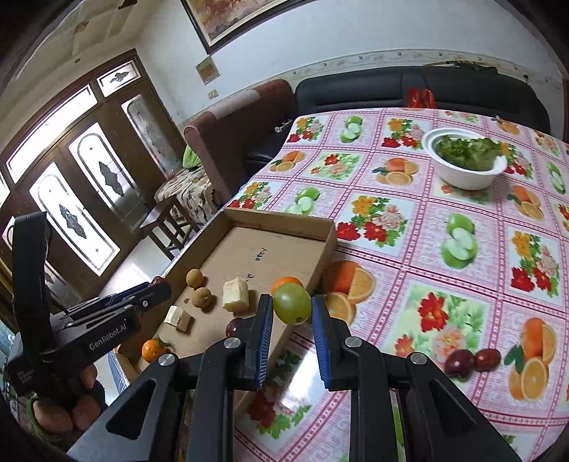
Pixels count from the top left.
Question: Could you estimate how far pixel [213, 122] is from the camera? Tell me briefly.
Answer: The distance from the camera to pixel [213, 122] is 1.123 m.

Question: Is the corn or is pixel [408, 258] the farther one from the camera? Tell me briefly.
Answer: No corn in view, so I can't say.

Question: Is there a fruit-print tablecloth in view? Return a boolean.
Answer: true

